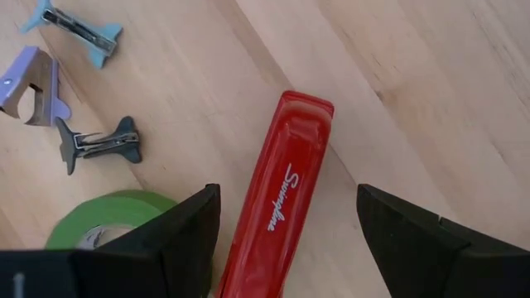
Would the right arm have the shorter reach to the purple staple remover at 31,73, if arms stood at the photo's left and right edges?

no

Would taping a card over the right half of the image leave the purple staple remover at 31,73 mostly uncovered?

yes

If you push the light blue stapler remover at 98,36 sideways from its left side, as seen from the camera, does it move toward the gripper or away from the gripper?

toward the gripper

